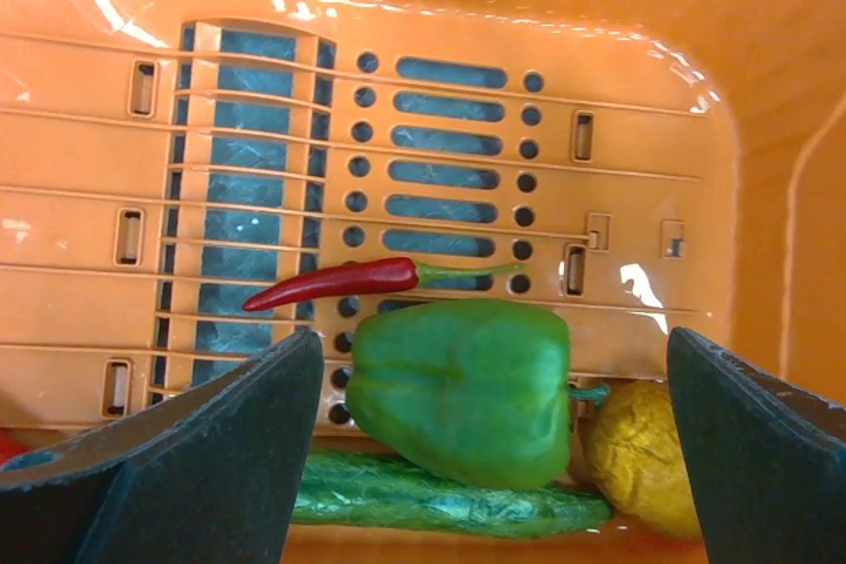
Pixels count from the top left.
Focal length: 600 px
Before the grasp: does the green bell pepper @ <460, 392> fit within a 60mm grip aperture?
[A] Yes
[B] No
[B]
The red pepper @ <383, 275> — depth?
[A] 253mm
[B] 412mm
[A]
